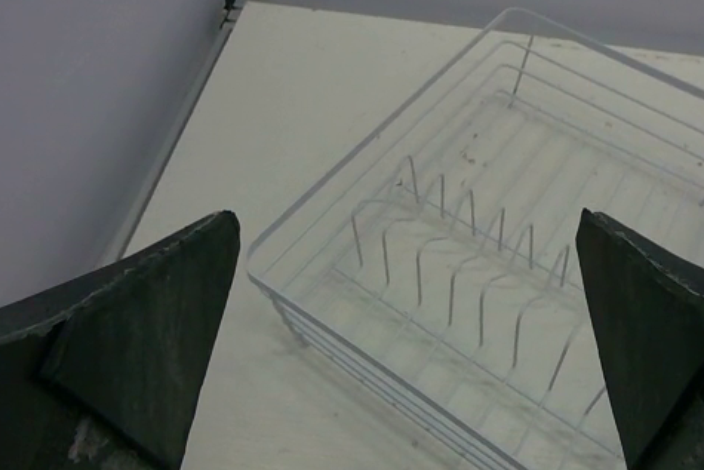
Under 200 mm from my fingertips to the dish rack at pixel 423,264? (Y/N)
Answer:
N
